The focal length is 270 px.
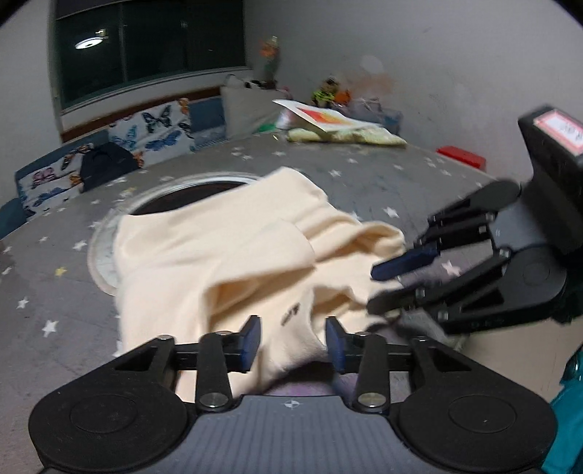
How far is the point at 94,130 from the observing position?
149.4cm

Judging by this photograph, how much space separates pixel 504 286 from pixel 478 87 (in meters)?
1.880

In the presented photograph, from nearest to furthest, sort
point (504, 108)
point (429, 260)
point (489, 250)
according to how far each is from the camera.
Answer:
point (429, 260) < point (489, 250) < point (504, 108)

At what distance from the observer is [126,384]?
0.057 meters

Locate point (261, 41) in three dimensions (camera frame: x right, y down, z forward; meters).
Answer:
(-0.370, -2.436, 2.361)

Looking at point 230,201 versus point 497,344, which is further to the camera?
point 230,201

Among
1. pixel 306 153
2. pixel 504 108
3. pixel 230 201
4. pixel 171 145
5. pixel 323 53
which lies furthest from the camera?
pixel 323 53

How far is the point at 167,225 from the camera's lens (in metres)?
0.329

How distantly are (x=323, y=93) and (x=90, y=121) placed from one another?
2106 mm

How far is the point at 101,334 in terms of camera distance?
0.667 feet

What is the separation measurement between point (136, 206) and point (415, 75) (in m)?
1.978

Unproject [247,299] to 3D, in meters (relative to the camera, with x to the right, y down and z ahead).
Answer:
(-0.039, 0.037, 0.224)

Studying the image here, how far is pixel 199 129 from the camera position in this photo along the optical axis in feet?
6.325

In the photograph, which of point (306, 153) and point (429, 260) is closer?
point (429, 260)

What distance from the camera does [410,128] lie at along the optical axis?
68.42 inches

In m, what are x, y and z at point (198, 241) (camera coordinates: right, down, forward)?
(-0.111, -0.016, 0.303)

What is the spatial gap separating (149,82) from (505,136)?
9.975 feet

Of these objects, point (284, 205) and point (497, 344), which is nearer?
point (497, 344)

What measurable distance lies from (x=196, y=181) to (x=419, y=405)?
1.678 ft

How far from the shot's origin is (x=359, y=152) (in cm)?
59.5

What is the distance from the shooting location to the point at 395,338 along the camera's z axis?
0.200m

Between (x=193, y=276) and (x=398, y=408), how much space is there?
0.698 ft

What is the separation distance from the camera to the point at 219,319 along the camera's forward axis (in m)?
0.207
